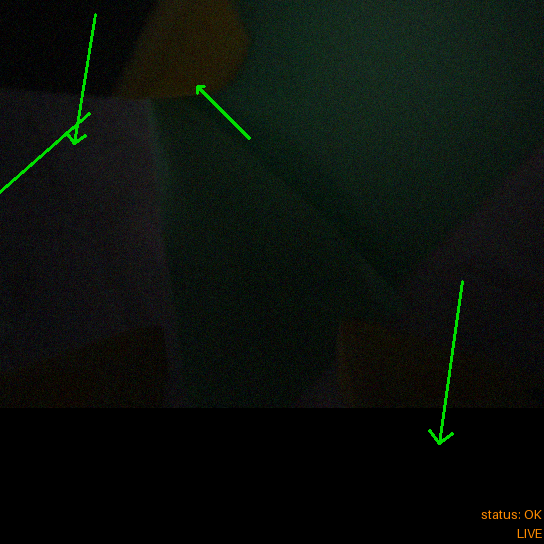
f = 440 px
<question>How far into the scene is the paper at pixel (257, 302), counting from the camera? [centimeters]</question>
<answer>13.7 centimeters.</answer>
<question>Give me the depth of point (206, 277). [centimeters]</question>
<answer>14.0 centimeters.</answer>
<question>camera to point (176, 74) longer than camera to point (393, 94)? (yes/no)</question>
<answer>No.</answer>
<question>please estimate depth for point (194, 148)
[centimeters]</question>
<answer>13.7 centimeters.</answer>
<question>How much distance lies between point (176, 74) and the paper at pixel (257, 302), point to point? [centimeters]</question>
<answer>7.3 centimeters.</answer>
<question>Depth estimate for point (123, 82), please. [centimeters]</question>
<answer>8.8 centimeters.</answer>
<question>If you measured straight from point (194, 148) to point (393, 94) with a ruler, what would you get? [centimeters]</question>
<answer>6.3 centimeters.</answer>
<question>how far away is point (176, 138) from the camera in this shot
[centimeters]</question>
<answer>13.7 centimeters.</answer>
